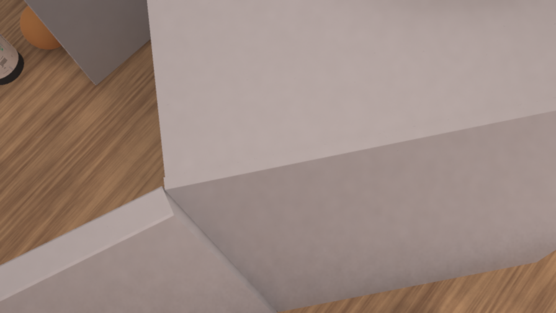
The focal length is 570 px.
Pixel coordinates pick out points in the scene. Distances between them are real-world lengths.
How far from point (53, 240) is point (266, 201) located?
0.309 feet

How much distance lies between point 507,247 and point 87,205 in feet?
1.547

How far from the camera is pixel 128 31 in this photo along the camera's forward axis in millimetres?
726

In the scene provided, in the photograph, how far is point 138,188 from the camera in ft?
2.271

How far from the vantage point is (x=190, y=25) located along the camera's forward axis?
26.2 cm

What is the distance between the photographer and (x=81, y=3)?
0.641 metres

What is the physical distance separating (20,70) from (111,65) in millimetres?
132

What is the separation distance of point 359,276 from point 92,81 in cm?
45.5

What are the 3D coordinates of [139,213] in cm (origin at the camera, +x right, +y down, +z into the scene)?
(-5.6, 2.3, 23.1)

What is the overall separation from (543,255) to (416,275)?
137 mm

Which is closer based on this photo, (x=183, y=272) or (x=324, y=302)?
(x=183, y=272)

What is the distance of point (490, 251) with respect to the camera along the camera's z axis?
499 millimetres

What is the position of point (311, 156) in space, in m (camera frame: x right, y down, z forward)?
(0.013, 0.000, 0.232)

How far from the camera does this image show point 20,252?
67.8 centimetres

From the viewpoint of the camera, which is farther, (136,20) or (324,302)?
(136,20)

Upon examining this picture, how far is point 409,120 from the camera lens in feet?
0.765

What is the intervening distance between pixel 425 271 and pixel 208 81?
36.1cm

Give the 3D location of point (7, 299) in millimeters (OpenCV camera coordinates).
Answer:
(-107, 56, 226)

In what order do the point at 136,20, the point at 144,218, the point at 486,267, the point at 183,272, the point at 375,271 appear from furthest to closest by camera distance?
the point at 136,20 > the point at 486,267 > the point at 375,271 > the point at 183,272 > the point at 144,218

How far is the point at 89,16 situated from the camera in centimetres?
66.2

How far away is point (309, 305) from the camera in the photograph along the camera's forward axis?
618 millimetres

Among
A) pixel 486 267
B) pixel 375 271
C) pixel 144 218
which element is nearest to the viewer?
pixel 144 218
